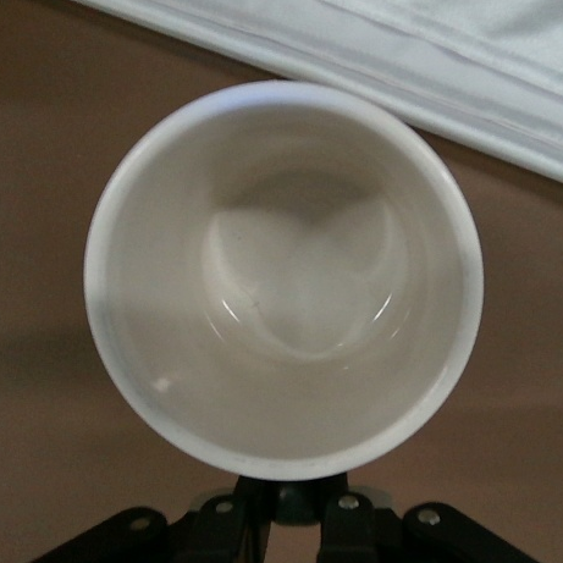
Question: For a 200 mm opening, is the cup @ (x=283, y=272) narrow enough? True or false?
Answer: true

